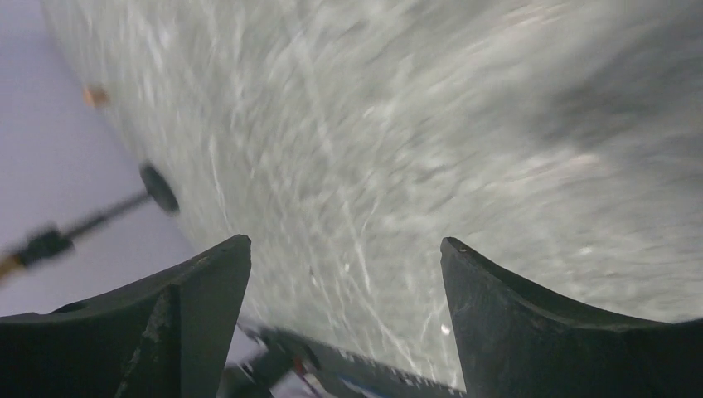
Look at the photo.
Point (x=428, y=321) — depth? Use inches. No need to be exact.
approx. 12 inches
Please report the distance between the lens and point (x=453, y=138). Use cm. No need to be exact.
approx. 19 centimeters
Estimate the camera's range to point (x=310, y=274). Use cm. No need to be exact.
approx. 42 centimeters
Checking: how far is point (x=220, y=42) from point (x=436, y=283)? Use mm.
approx. 259 millimeters
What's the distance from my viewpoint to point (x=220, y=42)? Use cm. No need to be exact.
approx. 30 centimeters
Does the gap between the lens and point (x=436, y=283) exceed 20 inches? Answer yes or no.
no
